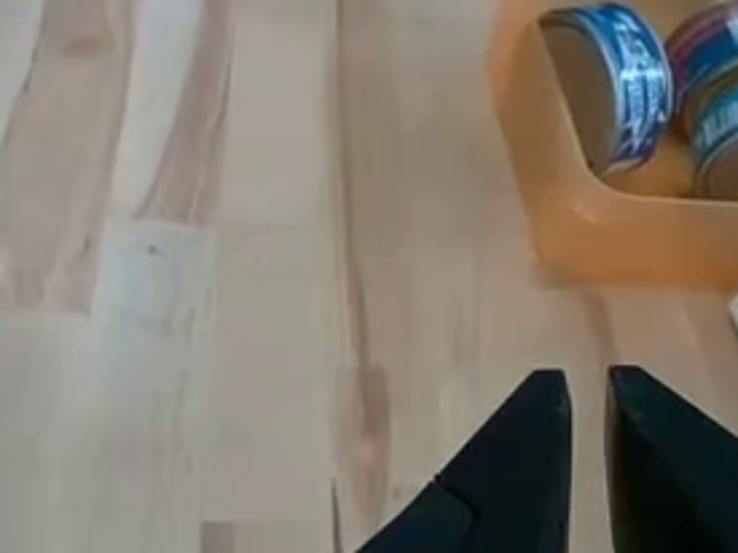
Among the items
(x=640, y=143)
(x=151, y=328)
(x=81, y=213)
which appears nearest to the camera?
(x=151, y=328)

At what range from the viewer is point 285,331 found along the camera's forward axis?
356 mm

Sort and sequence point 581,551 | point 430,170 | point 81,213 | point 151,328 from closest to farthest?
1. point 581,551
2. point 151,328
3. point 81,213
4. point 430,170

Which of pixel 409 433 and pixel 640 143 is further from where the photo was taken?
pixel 640 143

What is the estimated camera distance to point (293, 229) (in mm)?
390

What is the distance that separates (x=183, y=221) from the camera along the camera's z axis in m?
0.38

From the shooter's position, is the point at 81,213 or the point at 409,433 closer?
the point at 409,433

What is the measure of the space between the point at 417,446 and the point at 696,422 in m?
0.26

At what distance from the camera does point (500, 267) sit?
1.313ft

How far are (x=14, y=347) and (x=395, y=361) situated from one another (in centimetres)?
13.6

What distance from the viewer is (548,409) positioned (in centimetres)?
8.9

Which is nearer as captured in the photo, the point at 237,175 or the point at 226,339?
the point at 226,339

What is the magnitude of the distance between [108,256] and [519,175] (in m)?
0.20

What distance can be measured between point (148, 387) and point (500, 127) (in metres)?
0.23

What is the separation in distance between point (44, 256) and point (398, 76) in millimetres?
205

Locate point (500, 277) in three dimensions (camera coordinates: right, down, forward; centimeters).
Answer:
(6.1, 0.1, 39.7)

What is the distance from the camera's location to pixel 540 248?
409 mm

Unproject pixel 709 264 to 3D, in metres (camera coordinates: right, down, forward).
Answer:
(0.163, -0.006, 0.398)

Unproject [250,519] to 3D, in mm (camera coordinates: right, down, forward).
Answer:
(-38, 82, 307)

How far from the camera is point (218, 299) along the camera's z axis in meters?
0.36

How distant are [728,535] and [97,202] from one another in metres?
0.34

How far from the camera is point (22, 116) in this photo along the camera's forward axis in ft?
1.30

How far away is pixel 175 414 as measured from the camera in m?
0.33
